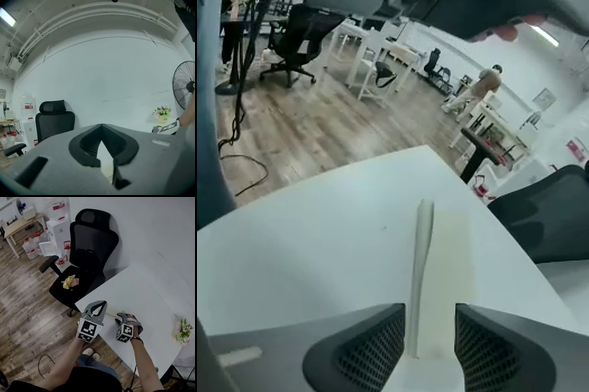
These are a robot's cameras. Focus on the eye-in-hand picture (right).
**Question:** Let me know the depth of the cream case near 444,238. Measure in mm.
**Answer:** It's about 196 millimetres away.

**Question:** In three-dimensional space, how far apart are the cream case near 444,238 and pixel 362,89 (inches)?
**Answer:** Straight line: 96.3 inches.

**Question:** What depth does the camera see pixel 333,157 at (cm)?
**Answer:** 136.4 centimetres from the camera.

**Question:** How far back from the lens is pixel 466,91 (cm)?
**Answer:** It's about 341.1 centimetres away.

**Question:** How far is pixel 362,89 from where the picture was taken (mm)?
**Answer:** The depth is 2113 millimetres.

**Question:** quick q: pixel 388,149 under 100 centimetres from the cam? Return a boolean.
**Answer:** False

